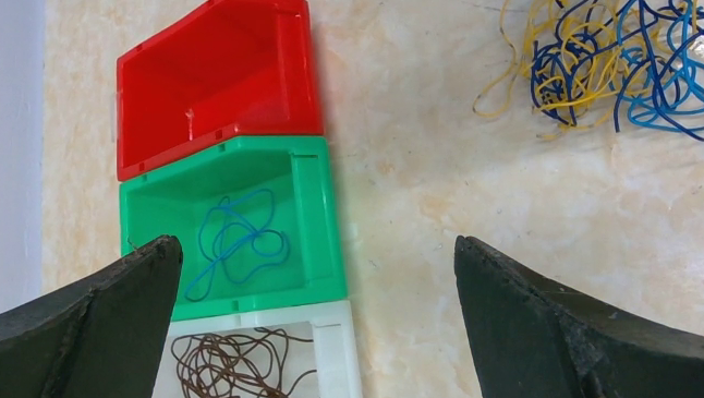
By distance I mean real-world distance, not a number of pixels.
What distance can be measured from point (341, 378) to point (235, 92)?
275 millimetres

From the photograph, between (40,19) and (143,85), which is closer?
(143,85)

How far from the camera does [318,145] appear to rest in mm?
350

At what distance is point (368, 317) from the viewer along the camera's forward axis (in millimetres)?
350

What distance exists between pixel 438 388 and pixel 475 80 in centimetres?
21.1

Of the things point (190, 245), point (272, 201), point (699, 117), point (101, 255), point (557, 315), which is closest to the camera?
point (557, 315)

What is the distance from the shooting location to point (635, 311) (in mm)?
274

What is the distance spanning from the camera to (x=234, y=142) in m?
0.328

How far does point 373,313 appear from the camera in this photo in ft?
1.146

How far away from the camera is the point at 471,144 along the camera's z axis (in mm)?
329

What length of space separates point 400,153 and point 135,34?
1.250 ft

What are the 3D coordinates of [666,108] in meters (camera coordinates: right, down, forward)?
(0.175, -0.051, 0.274)

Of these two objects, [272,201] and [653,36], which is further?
[272,201]

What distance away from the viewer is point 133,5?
0.544 metres

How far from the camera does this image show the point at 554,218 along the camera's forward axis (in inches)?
11.76

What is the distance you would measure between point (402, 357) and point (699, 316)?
172mm

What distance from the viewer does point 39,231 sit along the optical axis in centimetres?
59.3

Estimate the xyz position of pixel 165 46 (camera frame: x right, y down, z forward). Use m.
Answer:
(-0.163, -0.133, 0.394)

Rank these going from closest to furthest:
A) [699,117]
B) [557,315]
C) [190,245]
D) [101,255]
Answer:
[557,315] < [699,117] < [190,245] < [101,255]

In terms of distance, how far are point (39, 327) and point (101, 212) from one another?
510 mm

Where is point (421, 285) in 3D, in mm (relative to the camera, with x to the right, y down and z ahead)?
(47, 60, 334)

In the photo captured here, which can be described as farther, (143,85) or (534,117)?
(143,85)

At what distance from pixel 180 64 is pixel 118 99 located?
6.4cm
